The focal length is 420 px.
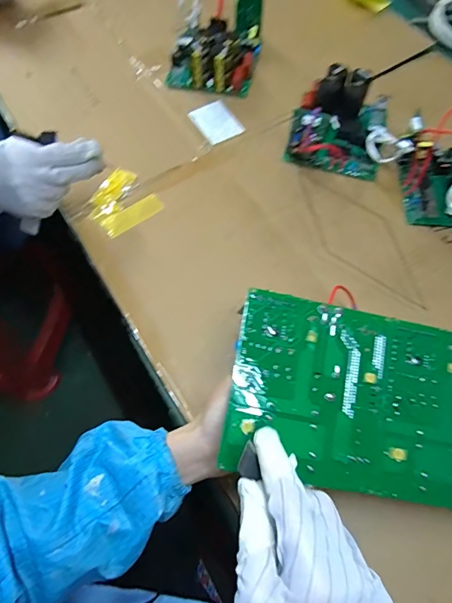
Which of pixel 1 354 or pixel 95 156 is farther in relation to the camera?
pixel 1 354

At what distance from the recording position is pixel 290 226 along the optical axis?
0.512 metres

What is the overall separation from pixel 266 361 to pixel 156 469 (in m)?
0.120

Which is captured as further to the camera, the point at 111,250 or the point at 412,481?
the point at 111,250

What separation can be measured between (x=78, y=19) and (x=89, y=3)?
0.146ft

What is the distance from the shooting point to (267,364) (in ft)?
1.077

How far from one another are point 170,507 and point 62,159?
1.143 ft

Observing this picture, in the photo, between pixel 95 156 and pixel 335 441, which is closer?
pixel 335 441

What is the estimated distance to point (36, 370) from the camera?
1111mm

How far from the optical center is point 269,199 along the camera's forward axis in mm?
528

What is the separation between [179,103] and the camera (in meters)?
0.612

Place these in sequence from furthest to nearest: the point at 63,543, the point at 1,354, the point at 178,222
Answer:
the point at 1,354
the point at 178,222
the point at 63,543

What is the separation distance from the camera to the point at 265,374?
327mm

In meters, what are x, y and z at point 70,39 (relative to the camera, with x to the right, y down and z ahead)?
(-0.245, -0.413, 0.670)

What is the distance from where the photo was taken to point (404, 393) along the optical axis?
34.1 centimetres

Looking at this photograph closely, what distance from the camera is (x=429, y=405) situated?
342 millimetres

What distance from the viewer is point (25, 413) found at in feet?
3.726

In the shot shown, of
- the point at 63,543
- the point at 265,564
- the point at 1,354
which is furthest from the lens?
the point at 1,354

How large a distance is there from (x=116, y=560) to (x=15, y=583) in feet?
0.240

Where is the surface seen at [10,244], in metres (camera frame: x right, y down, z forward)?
(-0.388, -0.103, 0.765)

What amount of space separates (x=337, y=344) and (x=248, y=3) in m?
0.558

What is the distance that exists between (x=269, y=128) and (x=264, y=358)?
1.265 ft

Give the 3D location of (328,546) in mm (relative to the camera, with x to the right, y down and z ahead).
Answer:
(58, 137, 238)
